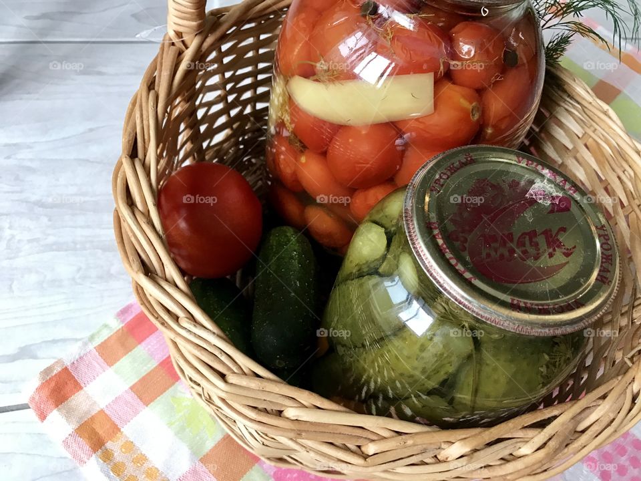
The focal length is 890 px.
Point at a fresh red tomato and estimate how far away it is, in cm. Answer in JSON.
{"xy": [210, 218], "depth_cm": 46.2}
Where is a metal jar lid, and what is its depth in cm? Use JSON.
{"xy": [511, 240], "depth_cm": 36.1}
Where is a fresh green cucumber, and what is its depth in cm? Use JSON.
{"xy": [285, 300], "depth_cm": 43.4}
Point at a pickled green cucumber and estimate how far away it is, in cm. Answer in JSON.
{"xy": [409, 357], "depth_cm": 37.0}
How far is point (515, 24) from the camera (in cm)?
42.6
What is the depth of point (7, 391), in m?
0.48
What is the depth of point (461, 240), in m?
0.35
